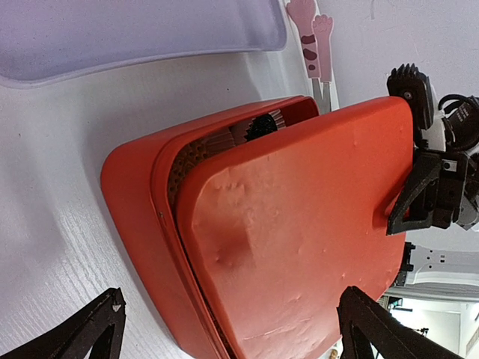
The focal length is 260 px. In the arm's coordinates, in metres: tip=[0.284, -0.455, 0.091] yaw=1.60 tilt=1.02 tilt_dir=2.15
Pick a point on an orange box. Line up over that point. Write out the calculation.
Orange box: at (247, 261)
Spot straight below the gripper: (193, 293)
Offset right in the picture ≈ 0.015 m
Offset up in the picture ≈ 0.016 m
Picture right, in the arm's axes = (cos(yaw), sin(yaw)) = (cos(1.60), sin(1.60)) = (-0.029, 1.000)
Picture up, in the arm's axes = (-sin(yaw), cos(yaw)) = (-1.000, -0.029)
Move = offset right * picture right + offset up * picture up = 0.015 * (-0.029, 1.000) + 0.016 * (-1.000, -0.029) = (-0.016, 0.015) m
New position = tip + move = (0.284, -0.455) + (-0.016, 0.015) = (0.268, -0.440) m
Distance to move = sqrt((-0.016)^2 + 0.015^2) = 0.022 m
Lined up already (within 0.02 m)? 0.022 >= 0.02, so no
